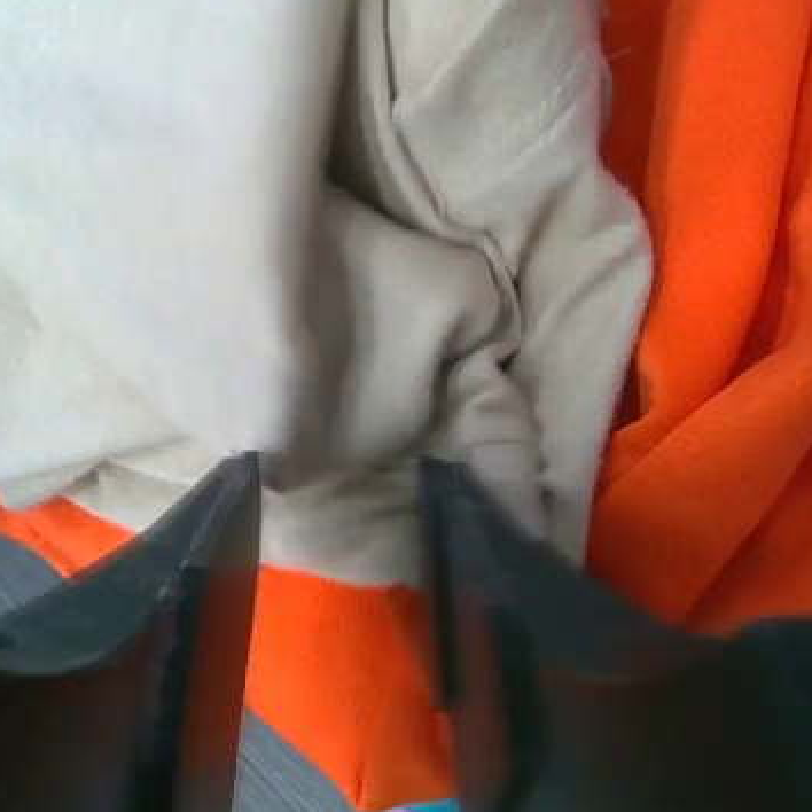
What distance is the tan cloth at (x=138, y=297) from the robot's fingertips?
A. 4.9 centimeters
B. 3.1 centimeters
A

